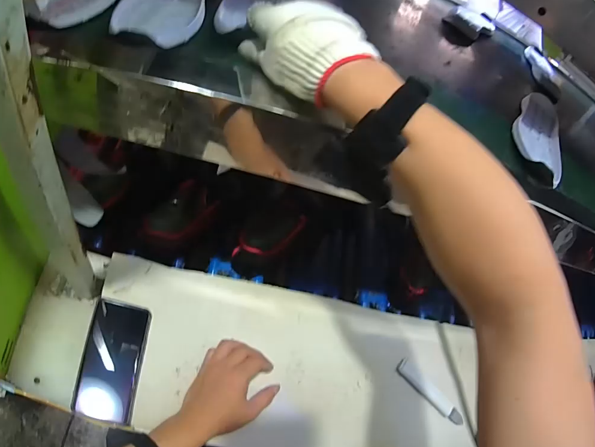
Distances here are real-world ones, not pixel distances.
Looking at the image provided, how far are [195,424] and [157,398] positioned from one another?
82mm

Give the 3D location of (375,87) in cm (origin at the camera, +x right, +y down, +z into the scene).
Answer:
(5.9, -9.7, 25.2)

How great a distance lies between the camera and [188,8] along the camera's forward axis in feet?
1.18

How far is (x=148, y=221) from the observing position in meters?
0.54

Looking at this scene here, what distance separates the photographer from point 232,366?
1.406ft

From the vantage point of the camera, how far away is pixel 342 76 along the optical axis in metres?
0.25

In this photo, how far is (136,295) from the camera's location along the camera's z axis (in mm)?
481

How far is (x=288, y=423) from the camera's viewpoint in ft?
1.53

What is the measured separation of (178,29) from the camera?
33.2 centimetres

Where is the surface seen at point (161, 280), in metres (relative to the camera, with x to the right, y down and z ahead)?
(-0.196, 0.085, 0.508)

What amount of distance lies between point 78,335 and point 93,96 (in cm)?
31.8

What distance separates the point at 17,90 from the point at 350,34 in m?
0.25

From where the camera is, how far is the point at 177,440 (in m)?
0.35

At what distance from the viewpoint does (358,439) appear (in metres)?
0.48

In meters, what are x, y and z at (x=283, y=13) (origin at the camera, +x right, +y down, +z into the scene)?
(-0.007, -0.174, 0.272)
